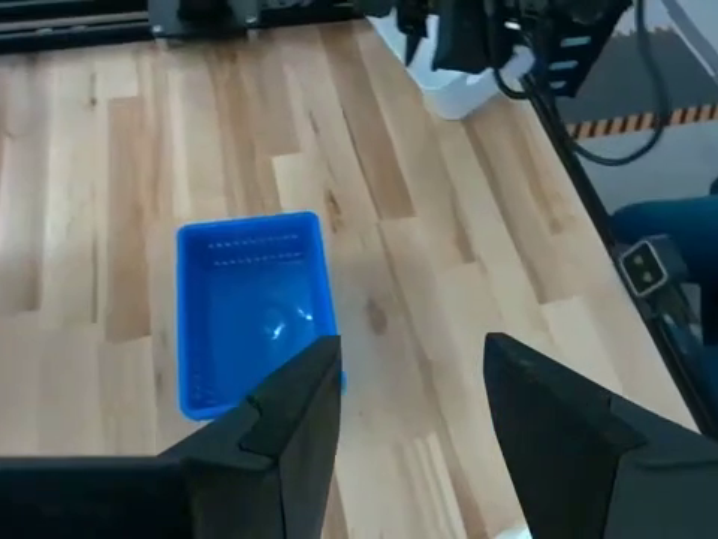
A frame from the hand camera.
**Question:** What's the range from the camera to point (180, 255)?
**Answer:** Somewhere near 38.4cm.

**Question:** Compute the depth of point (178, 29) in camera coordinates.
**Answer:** Depth: 57.6cm.

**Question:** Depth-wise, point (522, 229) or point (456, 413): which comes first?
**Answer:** Point (456, 413), by the look of it.

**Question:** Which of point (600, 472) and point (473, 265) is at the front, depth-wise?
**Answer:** Point (600, 472) is the nearer one.

